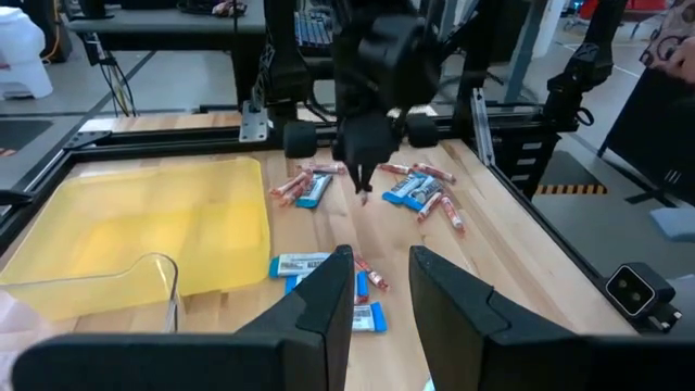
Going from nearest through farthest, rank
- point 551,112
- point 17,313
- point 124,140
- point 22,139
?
point 17,313, point 124,140, point 551,112, point 22,139

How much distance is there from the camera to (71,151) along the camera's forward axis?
60.1 centimetres

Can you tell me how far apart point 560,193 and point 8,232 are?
2328mm

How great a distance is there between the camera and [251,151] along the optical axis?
661mm

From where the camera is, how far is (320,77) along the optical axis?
0.93 metres

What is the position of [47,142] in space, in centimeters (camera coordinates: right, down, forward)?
(-214.1, -39.4, 245.5)

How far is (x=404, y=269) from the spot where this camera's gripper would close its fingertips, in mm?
345

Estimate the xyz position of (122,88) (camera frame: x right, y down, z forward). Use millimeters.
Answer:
(-674, -325, 1028)

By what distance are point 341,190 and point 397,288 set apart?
20.7 cm

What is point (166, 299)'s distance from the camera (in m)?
0.39

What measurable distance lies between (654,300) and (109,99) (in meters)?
3.76

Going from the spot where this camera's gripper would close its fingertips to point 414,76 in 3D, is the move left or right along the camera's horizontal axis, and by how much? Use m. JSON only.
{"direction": "right", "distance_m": 0.047}

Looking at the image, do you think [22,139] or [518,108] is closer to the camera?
[518,108]

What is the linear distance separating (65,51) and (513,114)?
4585 millimetres

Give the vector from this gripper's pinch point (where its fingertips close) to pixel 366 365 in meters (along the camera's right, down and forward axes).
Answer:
(0.006, 0.144, 0.234)

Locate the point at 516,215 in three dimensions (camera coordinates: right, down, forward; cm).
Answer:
(25.3, 2.6, 53.6)

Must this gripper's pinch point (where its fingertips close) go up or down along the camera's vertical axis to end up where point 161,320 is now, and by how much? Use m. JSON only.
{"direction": "down", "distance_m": 0.112}

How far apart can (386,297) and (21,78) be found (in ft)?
12.70

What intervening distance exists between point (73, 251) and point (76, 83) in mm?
3825

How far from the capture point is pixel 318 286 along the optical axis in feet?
0.25

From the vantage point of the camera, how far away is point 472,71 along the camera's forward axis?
0.65 meters

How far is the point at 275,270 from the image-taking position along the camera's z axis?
1.402 ft

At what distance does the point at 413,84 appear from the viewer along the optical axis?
31.7cm

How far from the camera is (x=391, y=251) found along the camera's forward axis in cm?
46.8

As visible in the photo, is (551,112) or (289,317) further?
(551,112)

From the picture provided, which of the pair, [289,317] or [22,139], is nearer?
[289,317]

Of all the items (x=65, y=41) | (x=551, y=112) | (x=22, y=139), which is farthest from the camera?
(x=65, y=41)
